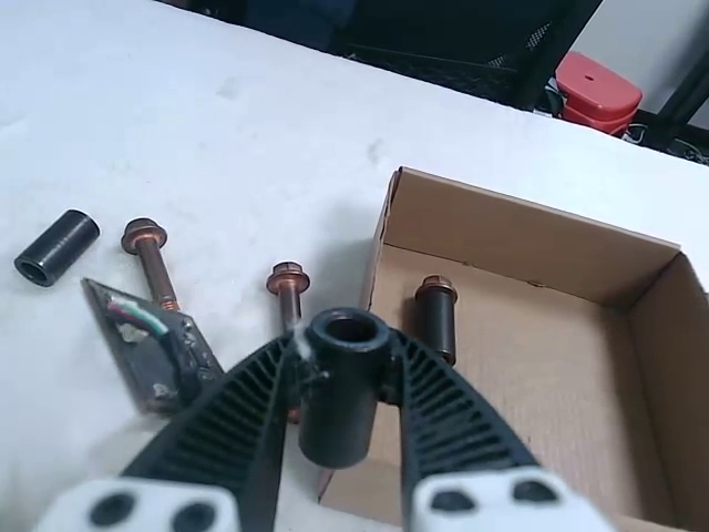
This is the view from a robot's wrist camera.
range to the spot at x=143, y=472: 3.3 inches.
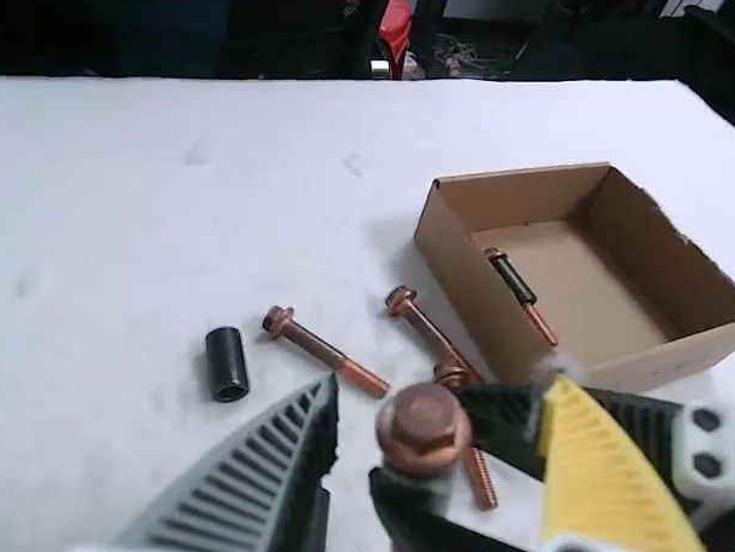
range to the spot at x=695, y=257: 15.6 inches.
